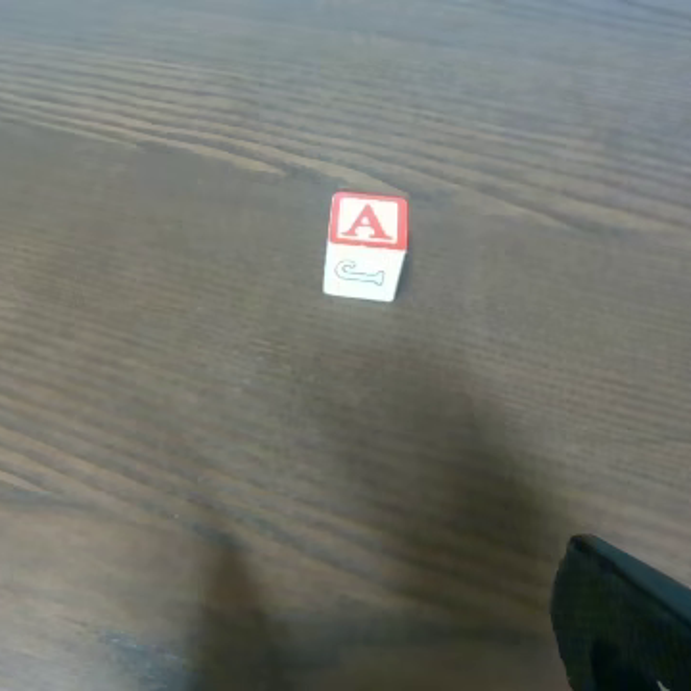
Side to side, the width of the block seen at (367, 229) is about 1 inch.
